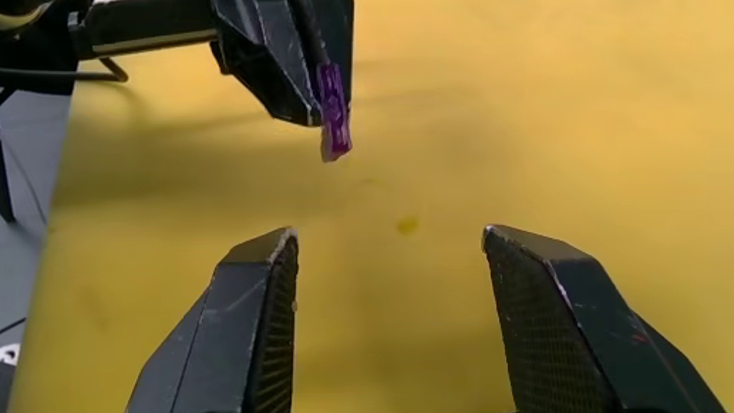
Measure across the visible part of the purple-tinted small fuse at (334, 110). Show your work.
Real span ≈ 2.0 cm
Opposite edges: (332, 63), (337, 158)
Span in the image = √((337 - 332)² + (158 - 63)²) = 95 px
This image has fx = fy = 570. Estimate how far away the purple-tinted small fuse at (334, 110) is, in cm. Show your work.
Depth = focal length × real span / span in the image = 570 × 2.0 / 95 = 12.0 cm
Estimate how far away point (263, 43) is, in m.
0.125
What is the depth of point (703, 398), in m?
0.061
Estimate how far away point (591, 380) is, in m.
0.063
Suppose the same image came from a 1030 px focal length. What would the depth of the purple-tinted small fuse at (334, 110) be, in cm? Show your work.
Depth = focal length × real span / span in the image = 1030 × 2.0 / 95 = 21.7 cm
